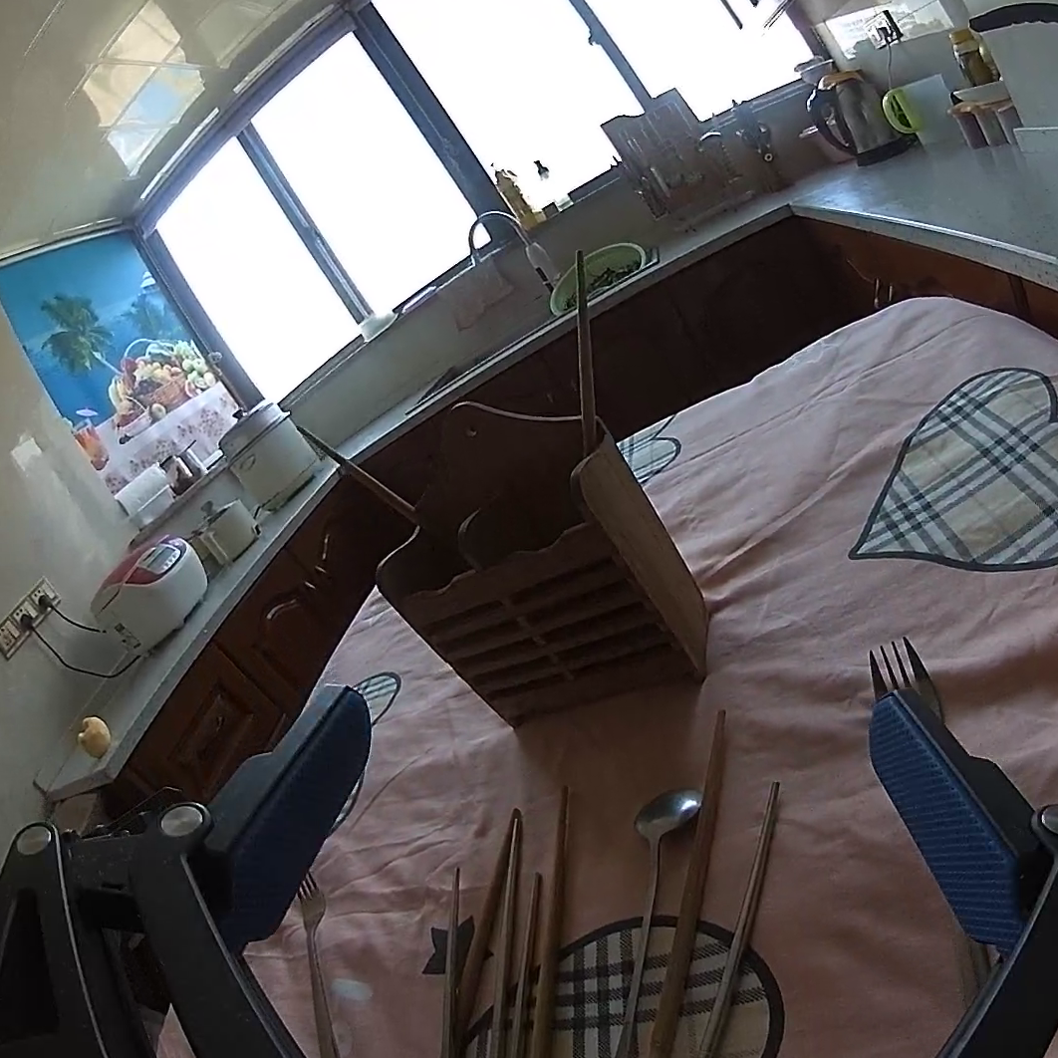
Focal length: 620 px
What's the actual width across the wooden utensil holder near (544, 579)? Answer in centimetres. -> Approx. 15.0 cm
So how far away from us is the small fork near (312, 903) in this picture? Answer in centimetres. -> Approx. 30.3 cm
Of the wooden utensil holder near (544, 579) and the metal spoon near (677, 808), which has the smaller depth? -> The metal spoon
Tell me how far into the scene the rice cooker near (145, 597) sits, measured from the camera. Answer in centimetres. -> Approx. 107.1 cm
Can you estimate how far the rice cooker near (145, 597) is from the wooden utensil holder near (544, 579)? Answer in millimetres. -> Approx. 1289 mm
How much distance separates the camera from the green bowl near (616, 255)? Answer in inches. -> Approx. 62.8 in
